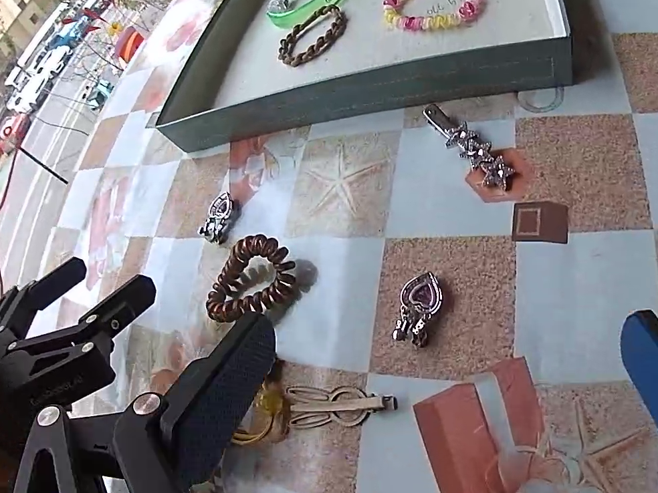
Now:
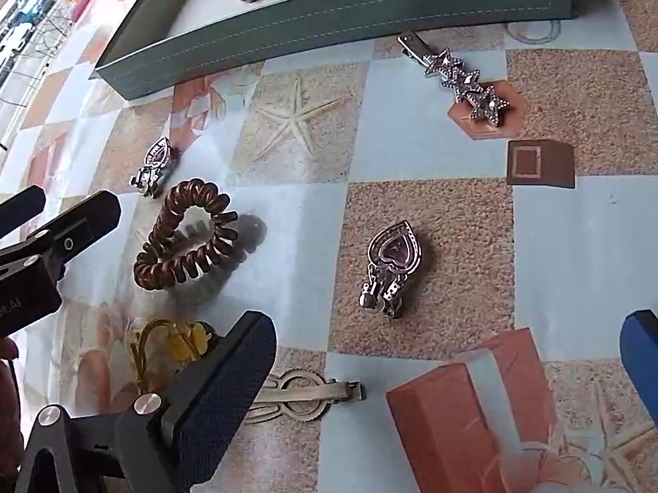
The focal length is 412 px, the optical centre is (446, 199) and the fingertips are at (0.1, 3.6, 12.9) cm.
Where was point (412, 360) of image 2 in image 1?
[434, 380]
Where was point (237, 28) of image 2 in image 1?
[286, 99]
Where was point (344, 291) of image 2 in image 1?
[382, 326]
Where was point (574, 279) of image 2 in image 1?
[563, 318]
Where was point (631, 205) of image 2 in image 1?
[614, 256]
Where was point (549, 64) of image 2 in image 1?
[551, 131]
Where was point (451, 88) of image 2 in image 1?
[468, 158]
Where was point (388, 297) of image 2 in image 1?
[415, 331]
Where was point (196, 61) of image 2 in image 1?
[249, 124]
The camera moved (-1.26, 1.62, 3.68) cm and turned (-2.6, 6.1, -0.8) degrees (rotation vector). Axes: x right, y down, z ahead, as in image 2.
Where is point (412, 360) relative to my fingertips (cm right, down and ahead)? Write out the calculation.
Match in image 1: (434, 380)
Lens distortion: small
With the camera's turn undone = (434, 380) rotated by (2.6, -6.1, 0.8) degrees = (388, 359)
Parallax in x = 388 − 412 = -24 px
Pixels from centre = 388 − 446 = -58 px
Depth = (focal length × move right − pixels from centre × move ahead) / parallax = (412 × (-1.26) − (-58) × 3.68) / (-24) = (-519.12 − (-213.44)) / (-24) = -305.68 / (-24) = 12.7 cm
Right of the camera ≈ -1.1 cm
Down from the camera ≈ 5.3 cm
Offset = (right, down, depth) − fingertips = (-1.1, 5.3, 12.7) − (0.1, 3.6, 12.9) = (-1.2, 1.7, -0.2) cm
Between the fingers? maybe
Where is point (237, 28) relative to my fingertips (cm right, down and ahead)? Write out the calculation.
Match in image 1: (286, 99)
Lens distortion: too large to triangulate
Depth ≈ 17.6 cm
Right of the camera ≈ -10.6 cm
Down from the camera ≈ -8.7 cm
Offset = (right, down, depth) − fingertips = (-10.6, -8.7, 17.6) − (0.1, 3.6, 12.9) = (-10.7, -12.3, 4.7) cm
Between the fingers? no
